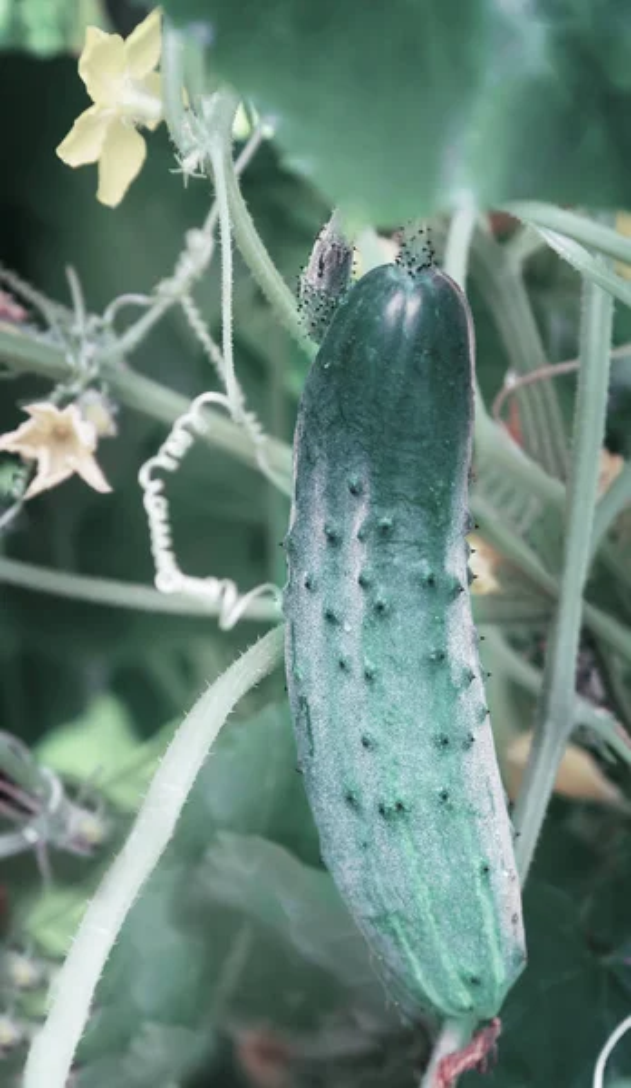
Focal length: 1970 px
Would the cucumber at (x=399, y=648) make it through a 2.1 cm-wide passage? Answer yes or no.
no
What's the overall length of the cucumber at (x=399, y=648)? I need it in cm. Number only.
13.3
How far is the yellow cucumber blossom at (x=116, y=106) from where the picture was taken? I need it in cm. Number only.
36.4
